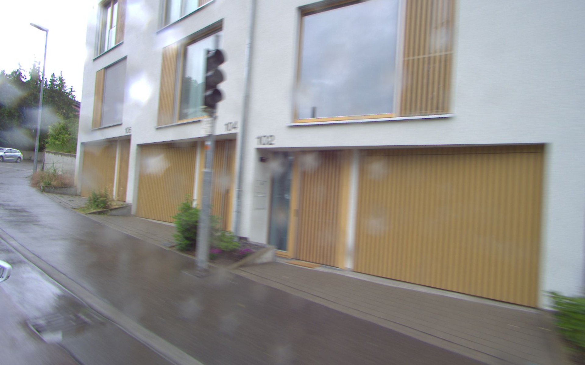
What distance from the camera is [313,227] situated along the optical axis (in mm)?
6202

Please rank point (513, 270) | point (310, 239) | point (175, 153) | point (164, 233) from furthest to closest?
1. point (175, 153)
2. point (164, 233)
3. point (310, 239)
4. point (513, 270)

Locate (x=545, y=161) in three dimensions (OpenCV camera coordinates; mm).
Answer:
(3576, -397, 4277)

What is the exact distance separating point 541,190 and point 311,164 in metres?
3.80

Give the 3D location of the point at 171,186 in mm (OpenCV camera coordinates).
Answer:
(-3614, -121, 8877)

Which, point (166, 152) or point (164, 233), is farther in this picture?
point (166, 152)

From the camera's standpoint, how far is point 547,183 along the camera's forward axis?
14.0ft

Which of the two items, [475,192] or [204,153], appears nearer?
[475,192]

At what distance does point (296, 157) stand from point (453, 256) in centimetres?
380

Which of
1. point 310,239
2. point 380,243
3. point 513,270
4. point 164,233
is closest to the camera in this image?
point 513,270

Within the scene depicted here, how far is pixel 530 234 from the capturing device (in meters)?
4.34

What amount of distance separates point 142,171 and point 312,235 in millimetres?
6312

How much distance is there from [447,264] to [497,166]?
1.65 meters

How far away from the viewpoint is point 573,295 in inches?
156

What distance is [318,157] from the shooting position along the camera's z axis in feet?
20.4

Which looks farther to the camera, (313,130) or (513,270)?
(313,130)

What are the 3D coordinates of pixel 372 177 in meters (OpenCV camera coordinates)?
(1.48, -0.24, 5.63)

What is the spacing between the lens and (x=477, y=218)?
4698 millimetres

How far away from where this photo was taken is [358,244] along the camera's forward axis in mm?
5706

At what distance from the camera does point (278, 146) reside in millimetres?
6094

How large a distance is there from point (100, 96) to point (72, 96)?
47.8 m

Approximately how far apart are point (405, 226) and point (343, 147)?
5.66 feet

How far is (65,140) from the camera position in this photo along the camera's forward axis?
1587cm
